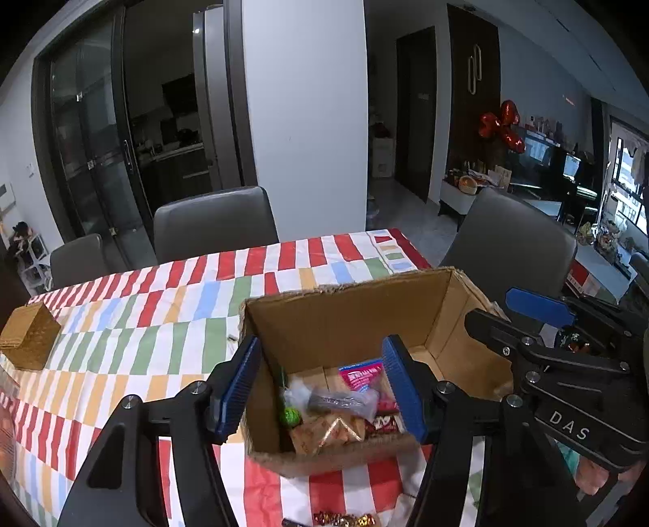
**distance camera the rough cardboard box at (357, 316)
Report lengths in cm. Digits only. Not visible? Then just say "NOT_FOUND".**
26.6

